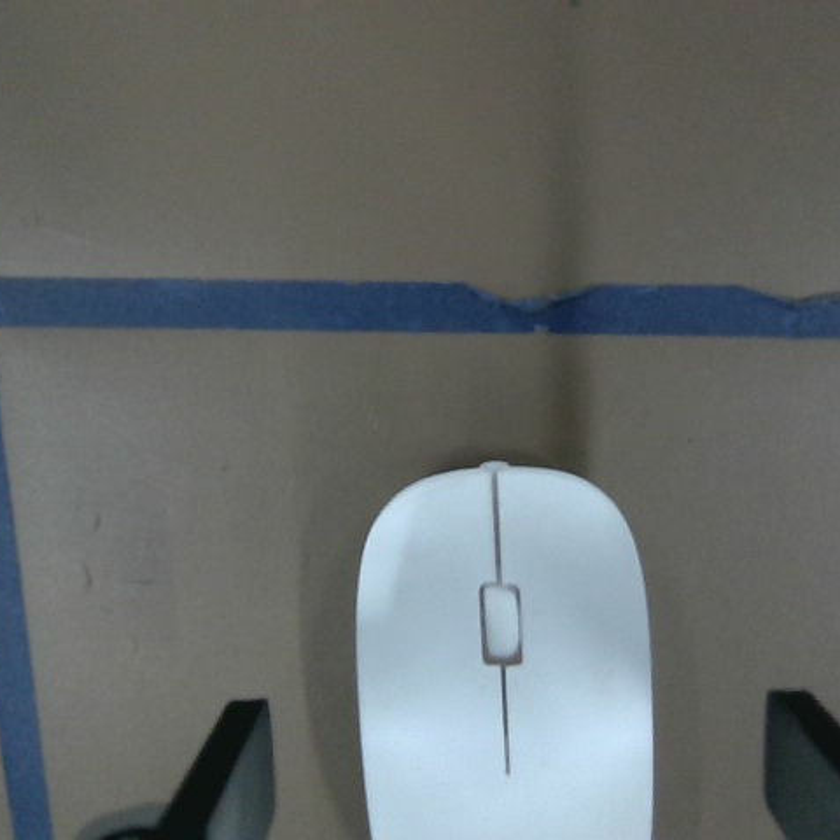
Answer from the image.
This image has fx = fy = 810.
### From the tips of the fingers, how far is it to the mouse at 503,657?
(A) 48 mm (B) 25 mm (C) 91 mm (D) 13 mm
(D)

